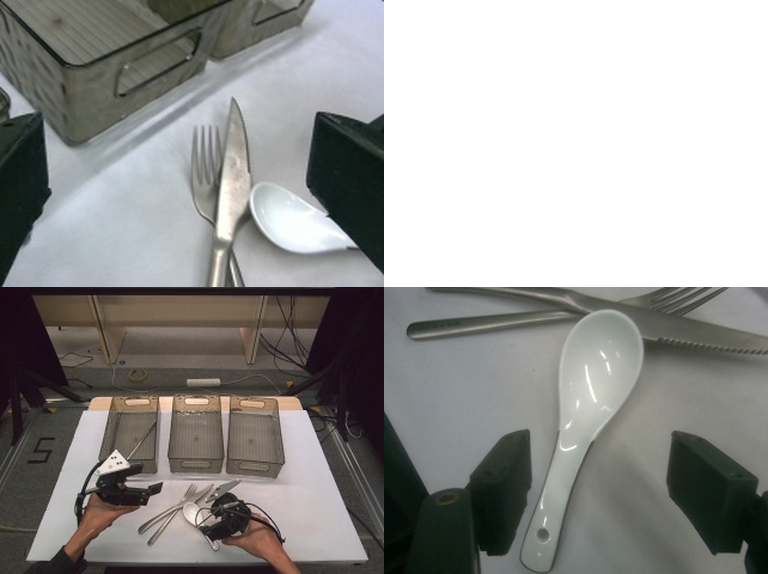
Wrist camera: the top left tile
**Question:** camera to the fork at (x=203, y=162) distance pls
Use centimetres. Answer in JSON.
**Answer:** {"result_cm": 25.3}

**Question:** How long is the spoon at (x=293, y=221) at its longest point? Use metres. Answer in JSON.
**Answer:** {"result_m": 0.063}

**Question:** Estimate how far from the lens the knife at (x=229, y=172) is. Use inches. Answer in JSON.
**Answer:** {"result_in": 9.3}

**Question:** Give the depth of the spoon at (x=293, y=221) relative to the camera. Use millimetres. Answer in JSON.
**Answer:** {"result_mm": 230}

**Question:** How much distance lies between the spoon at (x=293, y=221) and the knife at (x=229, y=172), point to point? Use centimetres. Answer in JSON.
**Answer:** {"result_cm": 5.2}

